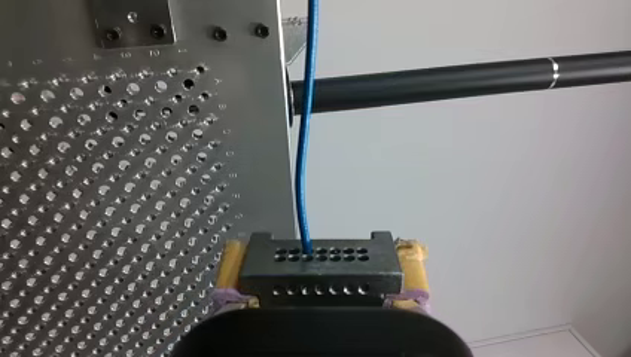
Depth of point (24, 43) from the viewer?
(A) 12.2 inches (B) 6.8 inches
A
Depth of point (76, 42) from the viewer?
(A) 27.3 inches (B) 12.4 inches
B
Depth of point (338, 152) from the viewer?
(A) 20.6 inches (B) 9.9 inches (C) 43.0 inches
C
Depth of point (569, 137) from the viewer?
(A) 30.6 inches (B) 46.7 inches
B
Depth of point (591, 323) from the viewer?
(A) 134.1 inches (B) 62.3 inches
B
